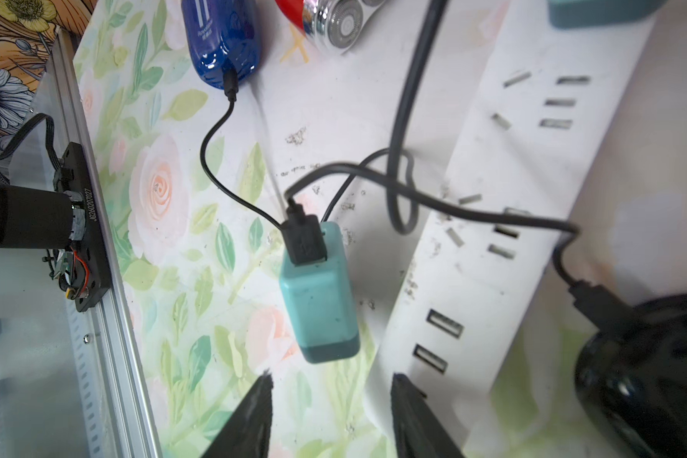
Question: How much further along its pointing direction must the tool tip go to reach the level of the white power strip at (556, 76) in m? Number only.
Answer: 0.036

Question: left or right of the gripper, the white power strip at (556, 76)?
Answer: right

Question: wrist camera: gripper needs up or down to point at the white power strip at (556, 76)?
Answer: up

